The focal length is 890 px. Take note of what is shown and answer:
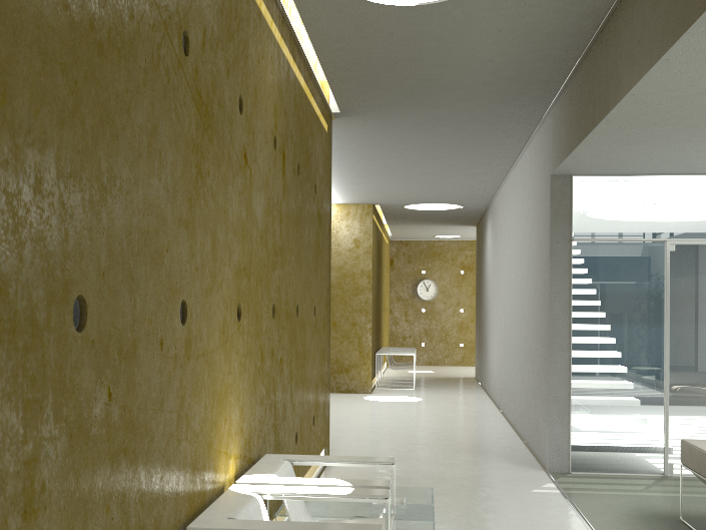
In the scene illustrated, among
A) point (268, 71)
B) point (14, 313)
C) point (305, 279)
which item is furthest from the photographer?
point (305, 279)

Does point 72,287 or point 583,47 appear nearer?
point 72,287

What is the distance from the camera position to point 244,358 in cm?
440

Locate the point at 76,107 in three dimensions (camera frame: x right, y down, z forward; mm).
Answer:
(-706, -401, 2267)

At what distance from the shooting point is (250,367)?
456 centimetres

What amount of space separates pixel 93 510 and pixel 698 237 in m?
6.90

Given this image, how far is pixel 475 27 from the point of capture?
586 centimetres

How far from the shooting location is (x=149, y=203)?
2.87 meters

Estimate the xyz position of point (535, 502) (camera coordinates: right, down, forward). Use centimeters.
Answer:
(139, 182, 676)

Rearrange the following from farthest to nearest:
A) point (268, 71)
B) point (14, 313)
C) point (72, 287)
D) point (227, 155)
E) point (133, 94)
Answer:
point (268, 71) → point (227, 155) → point (133, 94) → point (72, 287) → point (14, 313)

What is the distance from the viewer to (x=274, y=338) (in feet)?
17.4

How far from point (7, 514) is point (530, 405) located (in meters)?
8.09

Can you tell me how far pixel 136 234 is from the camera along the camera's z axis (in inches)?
108

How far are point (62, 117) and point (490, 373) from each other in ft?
44.2

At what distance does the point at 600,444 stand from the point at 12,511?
6905mm

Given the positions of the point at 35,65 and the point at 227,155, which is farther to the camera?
the point at 227,155

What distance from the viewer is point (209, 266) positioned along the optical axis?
3.68 metres

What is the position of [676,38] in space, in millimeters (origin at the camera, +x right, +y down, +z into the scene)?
(1477, -1032, 4153)

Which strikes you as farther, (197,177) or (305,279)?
(305,279)

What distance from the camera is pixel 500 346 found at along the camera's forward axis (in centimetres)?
1321

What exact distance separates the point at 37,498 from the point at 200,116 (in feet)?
6.24

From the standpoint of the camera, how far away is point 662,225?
26.5ft

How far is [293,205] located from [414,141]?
157 inches
